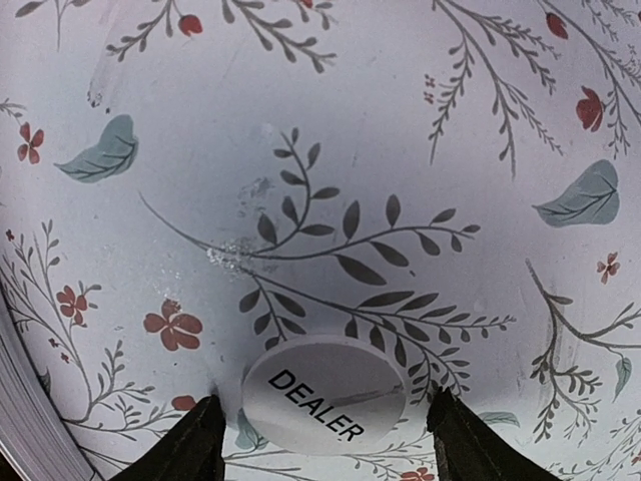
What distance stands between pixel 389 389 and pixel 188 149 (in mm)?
81

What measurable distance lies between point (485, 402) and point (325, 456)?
0.186 ft

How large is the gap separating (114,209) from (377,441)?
103 mm

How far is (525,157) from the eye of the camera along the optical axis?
73 mm

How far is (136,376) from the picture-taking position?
0.091m

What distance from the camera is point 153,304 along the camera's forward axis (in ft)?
0.274

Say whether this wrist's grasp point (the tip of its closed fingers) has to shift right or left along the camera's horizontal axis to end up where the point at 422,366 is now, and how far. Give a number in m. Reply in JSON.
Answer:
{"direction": "right", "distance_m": 0.027}

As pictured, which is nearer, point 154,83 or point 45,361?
point 154,83

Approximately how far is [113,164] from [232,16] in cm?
4.5

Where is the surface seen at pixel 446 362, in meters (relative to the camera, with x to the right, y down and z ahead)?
(0.036, 0.035, 0.089)

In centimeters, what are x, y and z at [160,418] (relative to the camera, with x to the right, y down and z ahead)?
(-5.5, 6.1, 9.6)

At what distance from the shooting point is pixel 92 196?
0.245 feet

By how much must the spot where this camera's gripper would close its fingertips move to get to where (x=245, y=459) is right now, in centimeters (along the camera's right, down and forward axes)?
(-2.8, 2.5, 0.8)

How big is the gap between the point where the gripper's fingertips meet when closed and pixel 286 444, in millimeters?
19

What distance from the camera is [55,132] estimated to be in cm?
6.9

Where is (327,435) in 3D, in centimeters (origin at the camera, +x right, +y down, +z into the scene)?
(0.2, 6.1, 9.5)

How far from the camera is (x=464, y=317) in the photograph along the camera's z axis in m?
0.085

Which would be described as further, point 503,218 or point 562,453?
point 562,453

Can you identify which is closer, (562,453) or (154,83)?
(154,83)

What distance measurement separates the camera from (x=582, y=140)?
7.1 centimetres

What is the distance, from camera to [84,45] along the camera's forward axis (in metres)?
0.063

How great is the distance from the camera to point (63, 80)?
66 mm

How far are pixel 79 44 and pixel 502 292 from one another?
131 millimetres

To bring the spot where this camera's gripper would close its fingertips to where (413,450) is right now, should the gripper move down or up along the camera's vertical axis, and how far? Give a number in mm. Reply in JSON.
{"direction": "down", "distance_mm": 21}

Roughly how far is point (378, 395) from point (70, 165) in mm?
105
